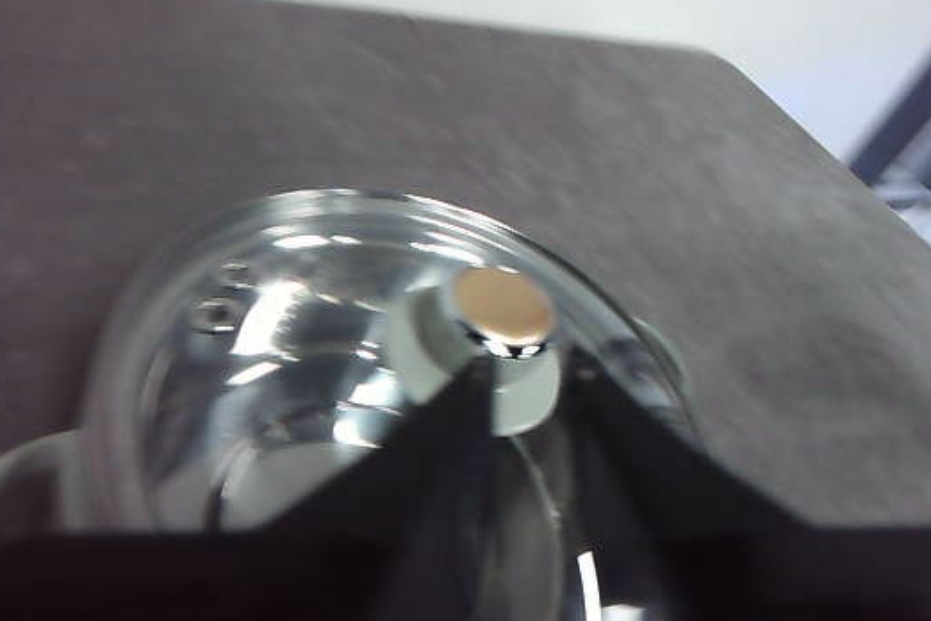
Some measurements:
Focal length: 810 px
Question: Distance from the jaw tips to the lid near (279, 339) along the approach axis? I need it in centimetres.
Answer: Close to 19.8 centimetres.

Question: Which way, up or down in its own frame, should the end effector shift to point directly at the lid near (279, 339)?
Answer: Move down.

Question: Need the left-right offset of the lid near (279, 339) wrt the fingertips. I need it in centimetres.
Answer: That's 11.1 centimetres left.

